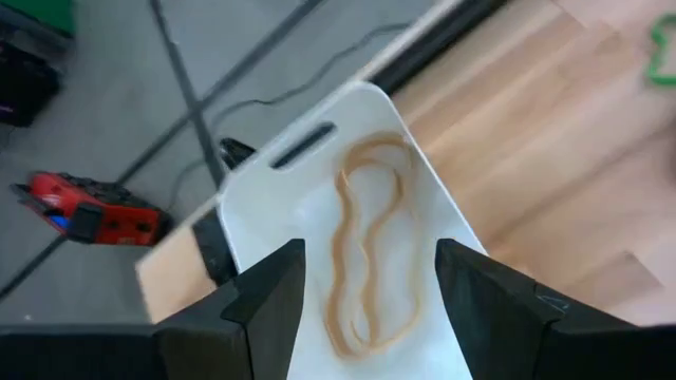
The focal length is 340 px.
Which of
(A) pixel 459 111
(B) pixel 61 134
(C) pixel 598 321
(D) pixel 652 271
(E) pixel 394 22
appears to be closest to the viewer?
(C) pixel 598 321

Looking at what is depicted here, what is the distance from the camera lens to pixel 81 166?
6.688ft

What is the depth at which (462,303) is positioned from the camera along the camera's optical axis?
0.088 m

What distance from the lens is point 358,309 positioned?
0.836 ft

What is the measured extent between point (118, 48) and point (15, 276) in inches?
60.77

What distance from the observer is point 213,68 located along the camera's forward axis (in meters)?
1.660

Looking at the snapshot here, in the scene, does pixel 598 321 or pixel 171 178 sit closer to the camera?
pixel 598 321

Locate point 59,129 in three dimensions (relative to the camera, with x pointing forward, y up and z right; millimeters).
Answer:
(2234, 422, -1859)

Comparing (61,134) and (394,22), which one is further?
(61,134)

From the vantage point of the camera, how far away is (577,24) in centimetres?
23.4

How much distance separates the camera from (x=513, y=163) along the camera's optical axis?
9.32 inches

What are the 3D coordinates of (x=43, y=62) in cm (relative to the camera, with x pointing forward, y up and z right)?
(229.4, 88.4, -201.4)

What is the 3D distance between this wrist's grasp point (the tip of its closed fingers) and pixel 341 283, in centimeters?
15.9

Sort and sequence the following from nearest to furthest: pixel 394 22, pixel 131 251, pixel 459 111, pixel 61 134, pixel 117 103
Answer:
pixel 459 111, pixel 394 22, pixel 131 251, pixel 117 103, pixel 61 134

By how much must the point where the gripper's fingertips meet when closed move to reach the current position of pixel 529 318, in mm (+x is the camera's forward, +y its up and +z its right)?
(-48, -4, 24)

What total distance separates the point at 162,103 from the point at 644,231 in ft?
6.586

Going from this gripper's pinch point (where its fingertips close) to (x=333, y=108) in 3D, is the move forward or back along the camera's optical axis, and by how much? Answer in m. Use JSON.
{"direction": "forward", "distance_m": 0.109}

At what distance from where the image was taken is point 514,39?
0.250m

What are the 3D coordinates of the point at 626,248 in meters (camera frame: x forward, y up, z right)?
(0.202, -0.033, 0.170)

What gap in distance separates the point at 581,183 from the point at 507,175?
0.143 feet

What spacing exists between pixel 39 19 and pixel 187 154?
1.634 meters

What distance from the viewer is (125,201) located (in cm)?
152.0

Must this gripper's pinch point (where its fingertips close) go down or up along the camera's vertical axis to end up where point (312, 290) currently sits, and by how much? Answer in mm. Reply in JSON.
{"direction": "down", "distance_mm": 55}

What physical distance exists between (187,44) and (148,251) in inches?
42.39

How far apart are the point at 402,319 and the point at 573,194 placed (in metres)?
0.140

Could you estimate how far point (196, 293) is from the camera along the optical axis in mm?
337

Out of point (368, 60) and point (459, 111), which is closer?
point (459, 111)
